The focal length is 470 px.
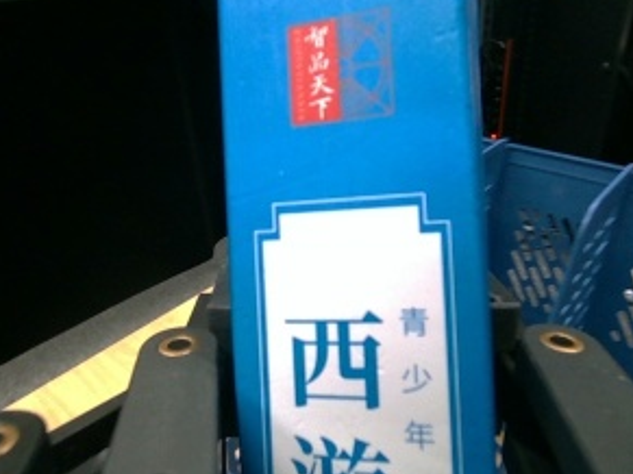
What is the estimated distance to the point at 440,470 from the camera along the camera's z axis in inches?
2.60

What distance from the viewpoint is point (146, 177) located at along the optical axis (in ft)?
4.697

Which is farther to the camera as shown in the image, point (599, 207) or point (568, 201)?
point (568, 201)

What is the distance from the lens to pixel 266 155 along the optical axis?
0.069m

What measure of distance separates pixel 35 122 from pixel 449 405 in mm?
1315

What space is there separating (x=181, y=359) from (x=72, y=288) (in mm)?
1454

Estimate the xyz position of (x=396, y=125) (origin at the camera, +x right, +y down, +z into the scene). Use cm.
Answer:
(1.1, -1.5, 6.4)

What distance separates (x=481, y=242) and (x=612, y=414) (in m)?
0.026

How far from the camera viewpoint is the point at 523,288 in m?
0.388

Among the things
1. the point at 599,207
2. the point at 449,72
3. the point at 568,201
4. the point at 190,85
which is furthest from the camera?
the point at 190,85

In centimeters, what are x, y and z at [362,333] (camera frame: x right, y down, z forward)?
(0.6, 1.4, 6.7)

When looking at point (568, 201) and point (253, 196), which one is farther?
point (568, 201)

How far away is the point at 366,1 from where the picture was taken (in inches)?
2.55

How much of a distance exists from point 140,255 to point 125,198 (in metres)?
0.204

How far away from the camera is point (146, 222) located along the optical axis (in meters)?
1.482

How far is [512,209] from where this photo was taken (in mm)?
367

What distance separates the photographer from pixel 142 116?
135.7cm

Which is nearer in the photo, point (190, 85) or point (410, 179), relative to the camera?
point (410, 179)

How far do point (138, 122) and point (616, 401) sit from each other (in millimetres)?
1448

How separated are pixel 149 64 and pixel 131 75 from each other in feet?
0.214

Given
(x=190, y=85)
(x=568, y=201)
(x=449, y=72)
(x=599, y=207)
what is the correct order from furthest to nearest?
(x=190, y=85) → (x=568, y=201) → (x=599, y=207) → (x=449, y=72)

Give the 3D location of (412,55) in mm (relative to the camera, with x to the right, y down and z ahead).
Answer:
(13, -24, 63)

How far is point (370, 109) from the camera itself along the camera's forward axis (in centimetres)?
6.5
